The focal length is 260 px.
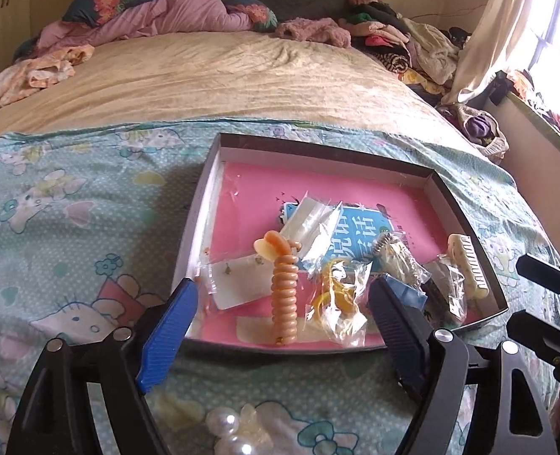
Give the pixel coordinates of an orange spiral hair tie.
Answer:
[284,298]

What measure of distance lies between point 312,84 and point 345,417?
658 millimetres

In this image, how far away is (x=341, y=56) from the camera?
0.974m

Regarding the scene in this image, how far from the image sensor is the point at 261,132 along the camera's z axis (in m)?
0.358

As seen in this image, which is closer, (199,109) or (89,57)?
(199,109)

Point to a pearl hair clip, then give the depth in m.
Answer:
(231, 436), 0.111 m

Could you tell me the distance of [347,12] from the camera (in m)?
1.363

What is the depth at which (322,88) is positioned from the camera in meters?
0.574

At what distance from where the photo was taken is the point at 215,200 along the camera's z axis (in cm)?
25.5

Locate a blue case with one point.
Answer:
[406,295]

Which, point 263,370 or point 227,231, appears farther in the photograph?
point 227,231

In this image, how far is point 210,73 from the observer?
524 millimetres

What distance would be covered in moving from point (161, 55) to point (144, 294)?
79.2 centimetres

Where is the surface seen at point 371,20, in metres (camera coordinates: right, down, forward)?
(0.581, -1.308, 1.184)

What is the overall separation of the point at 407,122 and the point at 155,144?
555 mm

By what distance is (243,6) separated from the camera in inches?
38.91

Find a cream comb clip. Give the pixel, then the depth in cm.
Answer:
[469, 265], 20.5 cm

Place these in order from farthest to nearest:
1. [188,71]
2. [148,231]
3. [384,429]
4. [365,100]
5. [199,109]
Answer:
[365,100], [188,71], [199,109], [148,231], [384,429]

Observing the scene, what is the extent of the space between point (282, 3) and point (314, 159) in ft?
5.754

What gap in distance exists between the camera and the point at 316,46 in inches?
39.17

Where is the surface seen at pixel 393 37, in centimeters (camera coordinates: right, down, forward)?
(69.2, -114.6, 115.5)

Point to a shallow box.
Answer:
(193, 217)

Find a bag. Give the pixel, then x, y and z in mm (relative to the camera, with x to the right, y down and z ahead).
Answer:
[339, 299], at (45, 55, 188)
